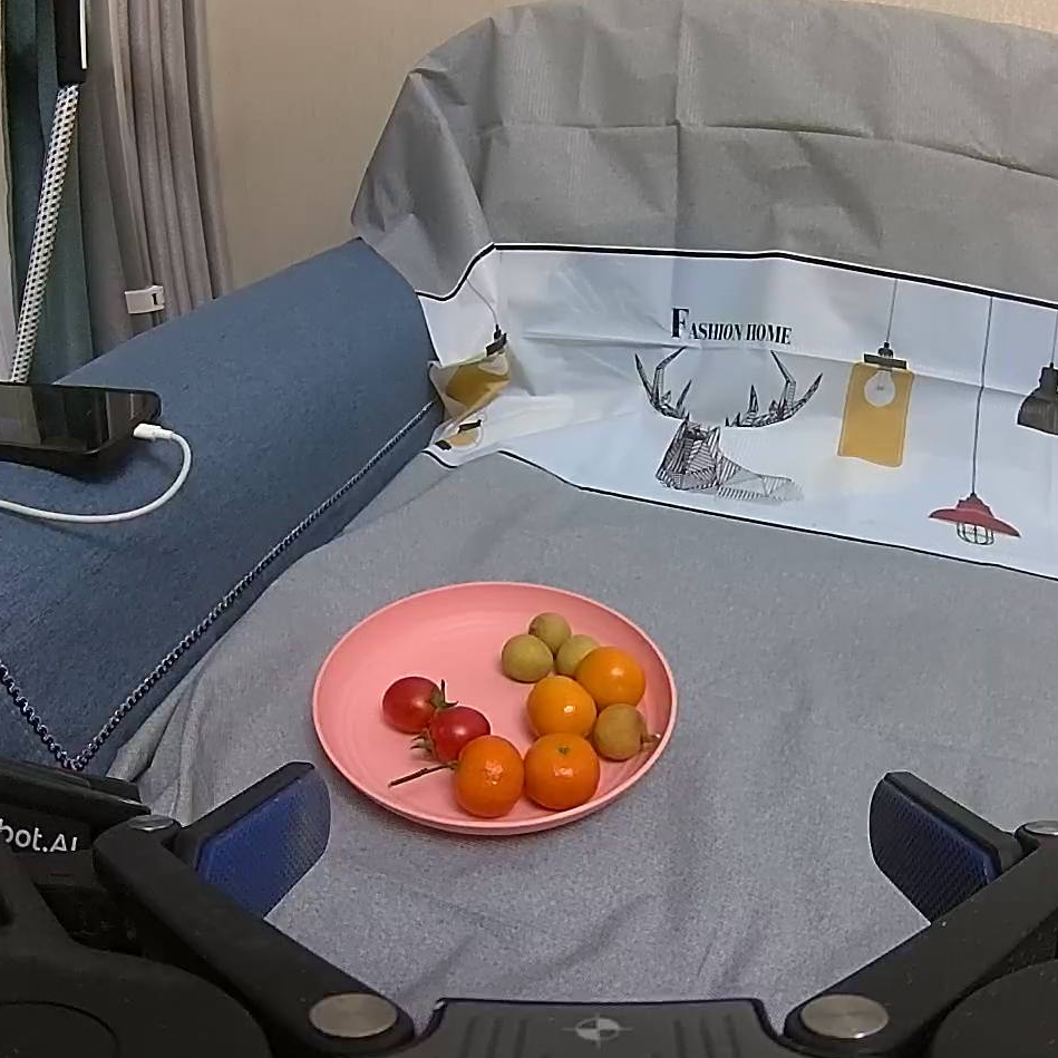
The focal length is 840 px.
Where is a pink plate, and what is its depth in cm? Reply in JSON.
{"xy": [444, 633], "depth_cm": 51.1}
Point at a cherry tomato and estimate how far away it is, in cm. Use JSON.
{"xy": [456, 725], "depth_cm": 41.8}
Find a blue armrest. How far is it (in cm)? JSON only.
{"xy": [36, 639], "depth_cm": 33.3}
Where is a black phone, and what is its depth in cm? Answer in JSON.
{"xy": [60, 427], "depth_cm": 38.9}
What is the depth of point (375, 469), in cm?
66.7
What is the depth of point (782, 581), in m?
0.589
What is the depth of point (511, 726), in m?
0.454
